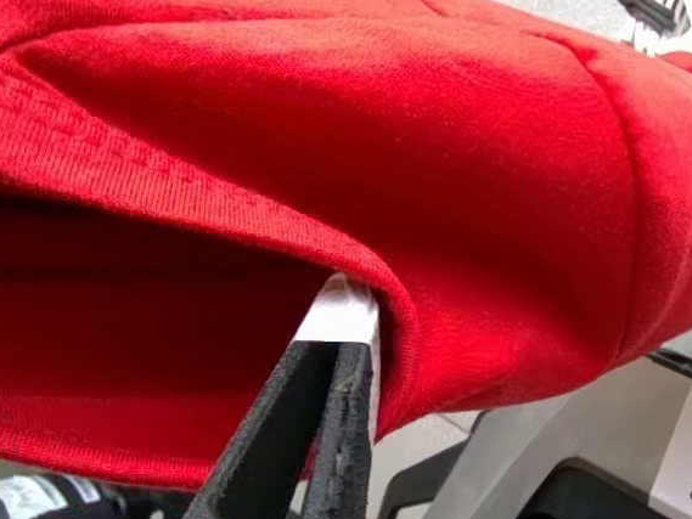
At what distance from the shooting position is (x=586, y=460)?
0.56 meters

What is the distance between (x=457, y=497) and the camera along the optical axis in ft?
2.13

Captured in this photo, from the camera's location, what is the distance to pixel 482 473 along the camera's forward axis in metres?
0.63

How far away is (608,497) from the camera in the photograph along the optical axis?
54.3 centimetres

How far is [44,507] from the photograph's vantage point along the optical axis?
51.1 cm

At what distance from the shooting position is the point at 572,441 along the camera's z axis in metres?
0.56

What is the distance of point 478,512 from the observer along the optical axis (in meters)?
0.62

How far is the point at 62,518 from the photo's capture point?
1.685 feet

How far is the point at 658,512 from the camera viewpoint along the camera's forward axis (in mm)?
512
